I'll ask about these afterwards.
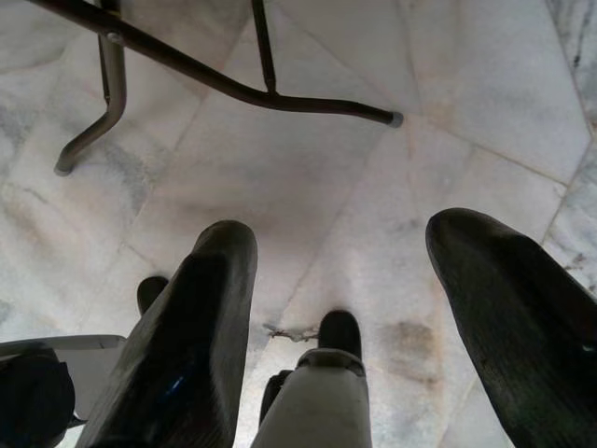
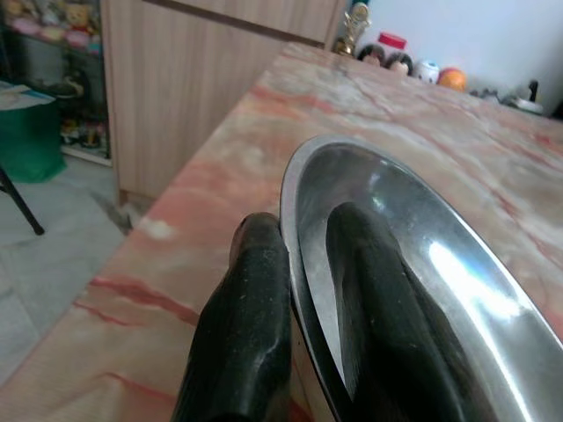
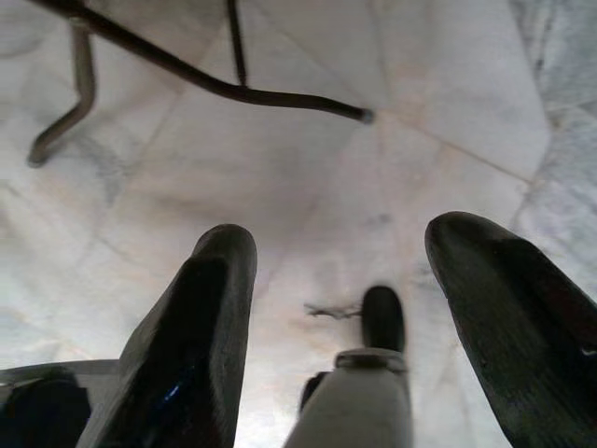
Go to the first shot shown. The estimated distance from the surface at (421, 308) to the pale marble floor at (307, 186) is 27.6 cm.
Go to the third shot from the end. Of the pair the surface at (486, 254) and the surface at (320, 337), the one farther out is the surface at (320, 337).
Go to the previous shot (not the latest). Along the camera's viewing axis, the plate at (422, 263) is 20.8 cm out.
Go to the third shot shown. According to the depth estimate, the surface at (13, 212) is 70.6 cm from the camera.
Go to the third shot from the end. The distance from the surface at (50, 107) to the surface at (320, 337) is 66.7 cm.
